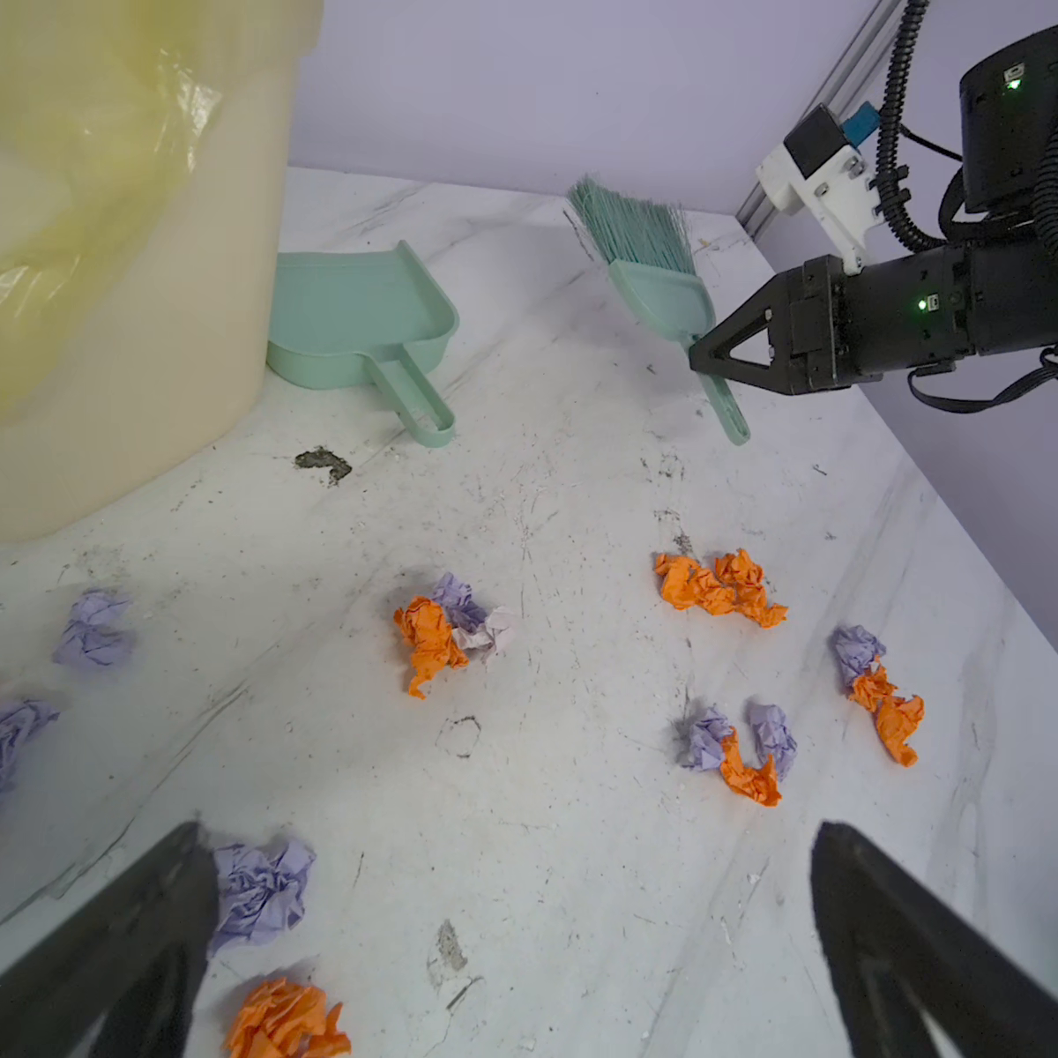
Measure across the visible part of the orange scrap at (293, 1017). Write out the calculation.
Actual span ≈ 3.6 cm
Edge pixels: (236, 1017), (339, 1017)
Span in pixels = 339 - 236 = 103 px
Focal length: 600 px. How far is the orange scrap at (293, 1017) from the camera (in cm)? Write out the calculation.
Distance from the camera = focal length × actual span / span in pixels = 600 × 3.6 / 103 = 21.0 cm
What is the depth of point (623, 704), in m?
0.353
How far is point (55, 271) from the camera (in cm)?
17.7
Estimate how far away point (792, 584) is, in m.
0.457
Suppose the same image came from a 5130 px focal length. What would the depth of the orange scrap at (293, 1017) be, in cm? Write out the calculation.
Distance from the camera = focal length × actual span / span in pixels = 5130 × 3.6 / 103 = 179.3 cm
